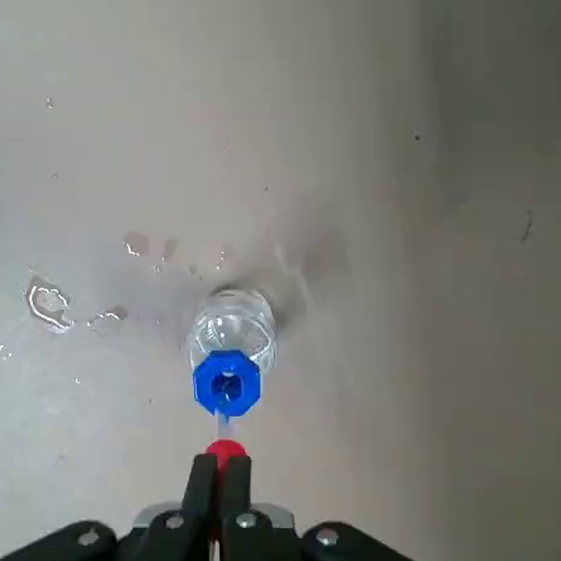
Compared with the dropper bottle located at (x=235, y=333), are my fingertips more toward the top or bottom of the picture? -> bottom
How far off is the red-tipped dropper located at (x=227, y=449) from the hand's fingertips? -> roughly 1.2 cm
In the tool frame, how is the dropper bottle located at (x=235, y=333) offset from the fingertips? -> 0.1 cm to the left, then 2.4 cm up, then 13.2 cm forward
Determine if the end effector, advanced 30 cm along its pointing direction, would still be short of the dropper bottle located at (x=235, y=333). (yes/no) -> no
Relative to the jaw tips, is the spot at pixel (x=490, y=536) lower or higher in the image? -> lower
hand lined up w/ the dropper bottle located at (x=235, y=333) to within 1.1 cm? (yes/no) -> no
